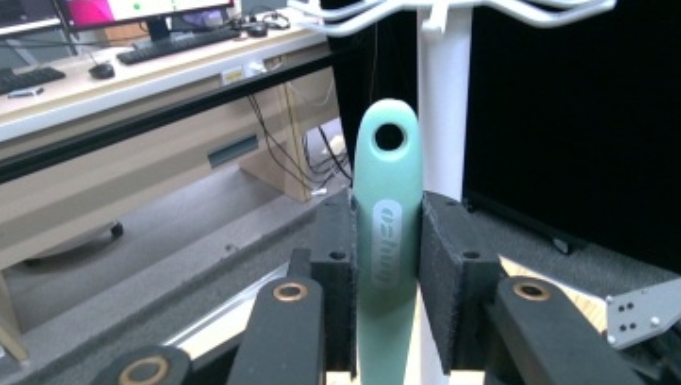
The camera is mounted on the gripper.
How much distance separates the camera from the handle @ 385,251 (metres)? 0.109 metres
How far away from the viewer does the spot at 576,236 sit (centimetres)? 141.1 centimetres
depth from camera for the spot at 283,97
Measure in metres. 1.711 metres
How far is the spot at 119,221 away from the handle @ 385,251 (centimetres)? 211.6 centimetres
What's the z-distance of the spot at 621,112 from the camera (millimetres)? 1104 millimetres
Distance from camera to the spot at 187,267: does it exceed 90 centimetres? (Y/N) Y
